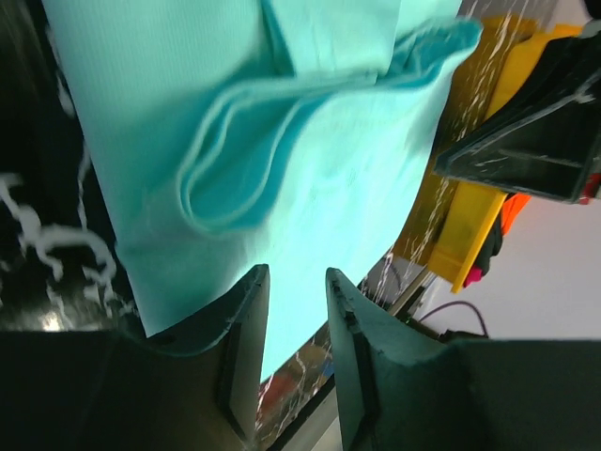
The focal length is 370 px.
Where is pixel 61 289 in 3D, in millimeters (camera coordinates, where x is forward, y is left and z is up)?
(103, 68, -17)

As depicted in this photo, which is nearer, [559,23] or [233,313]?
[233,313]

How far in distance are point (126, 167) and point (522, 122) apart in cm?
22.4

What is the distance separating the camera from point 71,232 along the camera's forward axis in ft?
0.322

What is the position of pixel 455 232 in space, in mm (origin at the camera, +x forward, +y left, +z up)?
(542, -229, -5)

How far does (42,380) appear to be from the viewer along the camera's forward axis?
0.032 m

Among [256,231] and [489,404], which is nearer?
[489,404]

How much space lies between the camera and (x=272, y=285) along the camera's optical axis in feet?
0.606

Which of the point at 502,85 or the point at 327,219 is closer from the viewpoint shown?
the point at 327,219

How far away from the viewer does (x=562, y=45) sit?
0.237 metres

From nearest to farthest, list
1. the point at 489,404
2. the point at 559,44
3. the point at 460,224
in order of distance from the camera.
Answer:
the point at 489,404 → the point at 559,44 → the point at 460,224

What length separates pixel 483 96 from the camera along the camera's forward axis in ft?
1.318

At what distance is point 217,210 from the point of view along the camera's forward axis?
0.401ft

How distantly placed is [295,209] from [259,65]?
6.5 cm

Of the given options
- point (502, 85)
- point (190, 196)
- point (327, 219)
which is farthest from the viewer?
point (502, 85)

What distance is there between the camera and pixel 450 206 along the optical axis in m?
0.535

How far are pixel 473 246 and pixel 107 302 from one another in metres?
0.512

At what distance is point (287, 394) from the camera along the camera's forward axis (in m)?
0.320

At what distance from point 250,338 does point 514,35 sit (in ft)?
1.467

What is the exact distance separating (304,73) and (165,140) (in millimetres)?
51

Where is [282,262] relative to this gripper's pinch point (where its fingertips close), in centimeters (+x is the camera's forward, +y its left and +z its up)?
(3.1, 0.8, 0.3)

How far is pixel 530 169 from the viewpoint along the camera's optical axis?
0.756 feet

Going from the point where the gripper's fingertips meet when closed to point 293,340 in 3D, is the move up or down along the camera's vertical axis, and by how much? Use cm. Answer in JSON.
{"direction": "down", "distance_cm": 5.5}

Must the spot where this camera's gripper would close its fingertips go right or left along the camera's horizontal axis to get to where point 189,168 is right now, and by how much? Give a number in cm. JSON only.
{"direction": "left", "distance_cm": 3.2}

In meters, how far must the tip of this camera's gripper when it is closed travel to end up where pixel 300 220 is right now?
0.035

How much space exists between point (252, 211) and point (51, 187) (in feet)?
0.203

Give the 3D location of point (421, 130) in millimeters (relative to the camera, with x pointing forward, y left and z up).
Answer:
(242, -79, 66)
